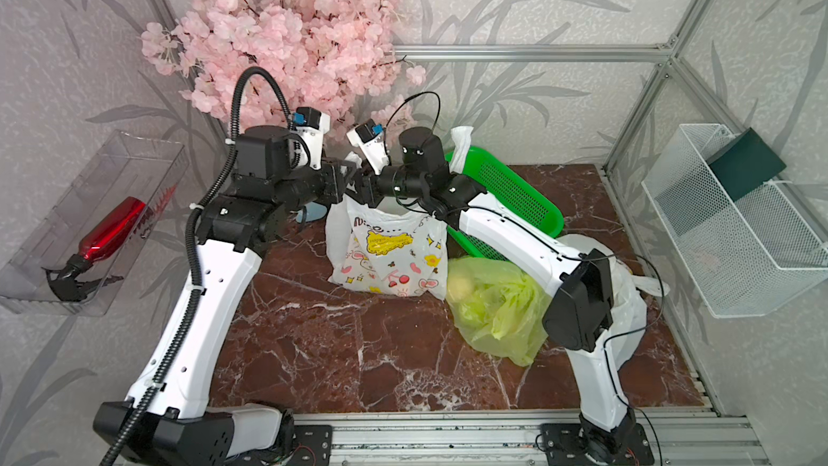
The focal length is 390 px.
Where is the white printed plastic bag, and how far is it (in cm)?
(655, 287), 90.4 cm
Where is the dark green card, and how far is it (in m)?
(746, 162), 0.739 m
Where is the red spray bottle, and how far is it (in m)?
(108, 235), 0.643 m
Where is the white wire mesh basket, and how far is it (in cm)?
(756, 259), 61.6 cm
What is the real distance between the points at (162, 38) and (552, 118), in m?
0.977
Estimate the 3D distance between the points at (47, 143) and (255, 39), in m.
0.373
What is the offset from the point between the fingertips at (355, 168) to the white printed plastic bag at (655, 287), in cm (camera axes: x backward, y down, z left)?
-20.9, 25.9, -66.7
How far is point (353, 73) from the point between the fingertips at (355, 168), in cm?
19.7
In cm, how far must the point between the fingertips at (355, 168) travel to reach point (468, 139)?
22.7
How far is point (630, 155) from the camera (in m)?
1.182
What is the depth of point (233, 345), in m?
0.880
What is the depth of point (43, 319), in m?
0.623
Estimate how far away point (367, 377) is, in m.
0.838
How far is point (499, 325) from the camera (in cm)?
75.3
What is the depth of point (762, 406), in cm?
74.9
